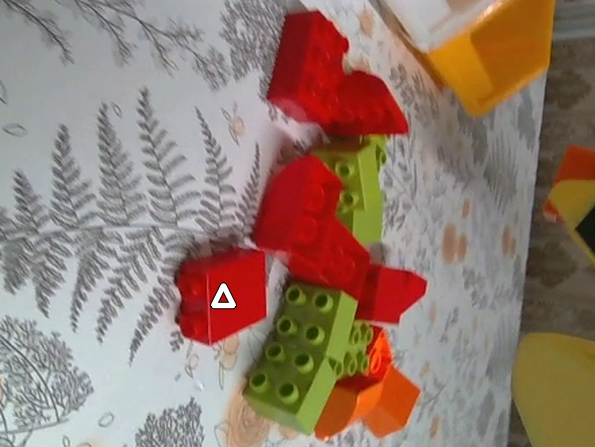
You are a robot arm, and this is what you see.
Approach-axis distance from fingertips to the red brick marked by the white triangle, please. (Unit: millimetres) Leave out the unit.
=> 101
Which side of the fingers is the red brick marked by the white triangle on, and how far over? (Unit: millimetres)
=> left by 10
